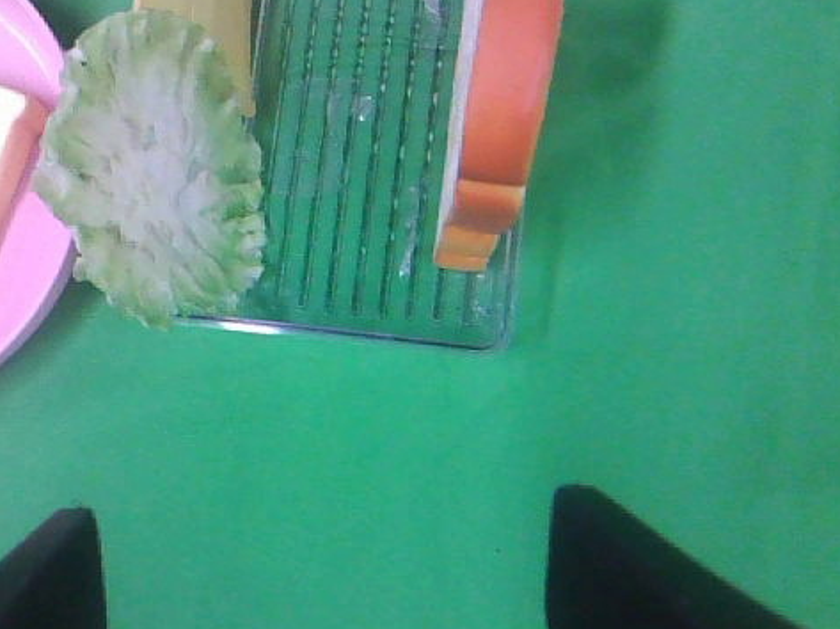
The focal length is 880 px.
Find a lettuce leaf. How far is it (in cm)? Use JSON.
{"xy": [153, 166], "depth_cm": 30.3}
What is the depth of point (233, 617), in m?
0.348
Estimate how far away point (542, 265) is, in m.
0.344
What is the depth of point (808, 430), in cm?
31.7
